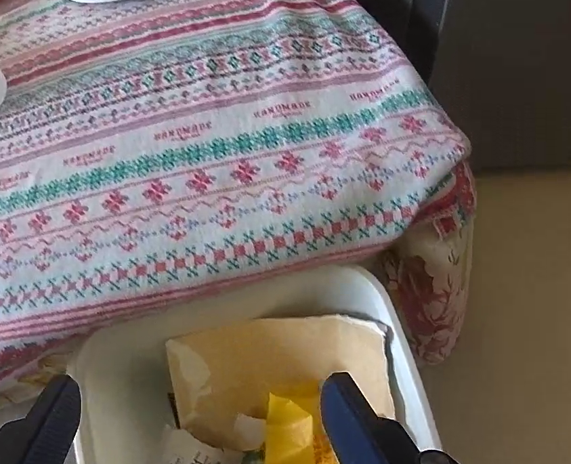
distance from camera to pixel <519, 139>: 21.9 inches
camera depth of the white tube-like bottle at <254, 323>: white tube-like bottle not found
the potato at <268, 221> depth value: not in the image
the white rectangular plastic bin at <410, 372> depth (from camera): 9.8 inches
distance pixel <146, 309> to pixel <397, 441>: 6.9 inches
